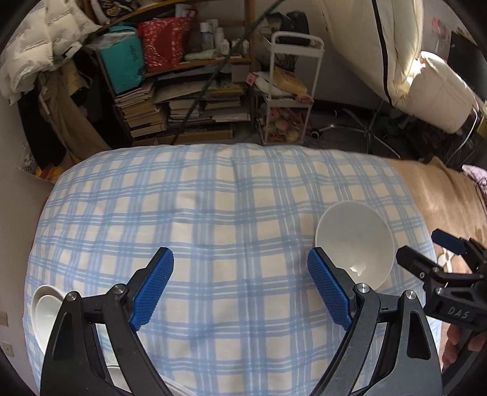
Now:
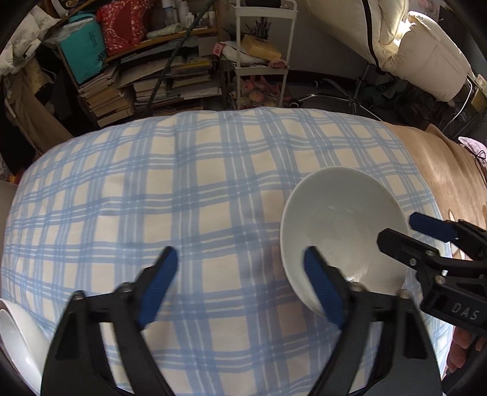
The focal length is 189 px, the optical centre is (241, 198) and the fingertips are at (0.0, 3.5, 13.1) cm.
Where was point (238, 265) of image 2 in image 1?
[285, 260]
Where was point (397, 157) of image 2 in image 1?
[396, 191]
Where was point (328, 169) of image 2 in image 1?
[345, 202]
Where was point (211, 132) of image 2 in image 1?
[262, 167]
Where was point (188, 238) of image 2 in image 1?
[249, 243]
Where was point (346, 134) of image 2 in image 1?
[358, 173]
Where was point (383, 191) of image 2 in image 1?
[379, 218]
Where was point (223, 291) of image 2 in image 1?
[274, 277]
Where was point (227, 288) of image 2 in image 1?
[277, 274]
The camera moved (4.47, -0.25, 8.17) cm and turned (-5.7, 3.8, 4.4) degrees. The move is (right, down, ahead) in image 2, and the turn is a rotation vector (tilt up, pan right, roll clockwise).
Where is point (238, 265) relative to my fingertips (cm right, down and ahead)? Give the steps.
Same point in image 1: (285, 260)
Lens distortion: too large to triangulate
Estimated depth ≈ 14.0 cm
Right of the camera ≈ -0.2 cm
Down from the camera ≈ 5.2 cm
Offset = (right, down, depth) - fingertips = (-0.2, 5.2, 14.0) - (0.0, 3.5, 13.1) = (-0.2, 1.7, 0.9) cm
Would closing now pinch that exact spot? no
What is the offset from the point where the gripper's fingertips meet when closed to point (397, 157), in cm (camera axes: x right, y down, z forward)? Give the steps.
Same point in image 1: (396, 191)
Lens distortion: too large to triangulate
Estimated depth ≈ 20.4 cm
Right of the camera ≈ 23.5 cm
Down from the camera ≈ -6.1 cm
Offset = (right, down, depth) - fingertips = (23.5, -6.1, 20.4) - (0.0, 3.5, 13.1) = (23.5, -9.6, 7.3) cm
Would closing now pinch that exact spot? no
